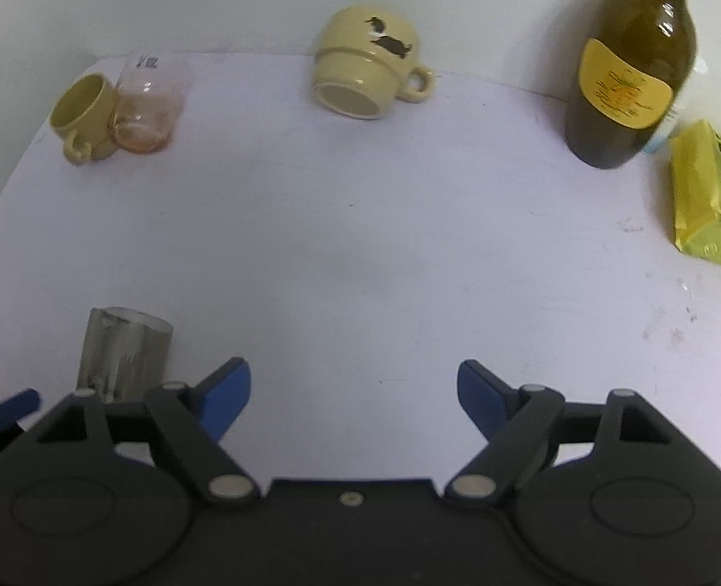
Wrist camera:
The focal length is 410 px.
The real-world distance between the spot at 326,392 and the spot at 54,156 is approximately 42.9 cm.
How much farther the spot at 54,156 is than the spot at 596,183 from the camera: 8.2 cm.
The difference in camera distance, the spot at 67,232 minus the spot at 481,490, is 29.3 cm.
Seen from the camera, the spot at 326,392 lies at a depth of 28.7 cm.
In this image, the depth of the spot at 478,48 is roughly 32.3 cm.
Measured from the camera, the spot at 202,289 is 31.8 cm away.
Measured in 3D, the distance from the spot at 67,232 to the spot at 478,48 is 44.8 cm.
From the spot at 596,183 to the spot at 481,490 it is 32.3 cm.
